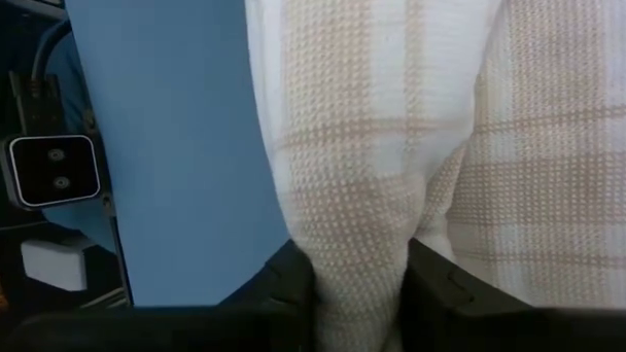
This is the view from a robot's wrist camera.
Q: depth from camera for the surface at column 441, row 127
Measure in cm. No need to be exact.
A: 9 cm from the camera.
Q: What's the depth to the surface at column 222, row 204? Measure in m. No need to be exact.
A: I'd estimate 0.18 m.
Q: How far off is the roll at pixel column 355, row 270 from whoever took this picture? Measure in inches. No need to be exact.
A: 3 in.
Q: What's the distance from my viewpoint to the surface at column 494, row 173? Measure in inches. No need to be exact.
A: I'd say 4 in.
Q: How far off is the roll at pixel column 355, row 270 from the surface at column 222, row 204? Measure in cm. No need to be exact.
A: Straight line: 12 cm.
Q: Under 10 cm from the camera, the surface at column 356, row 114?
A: yes
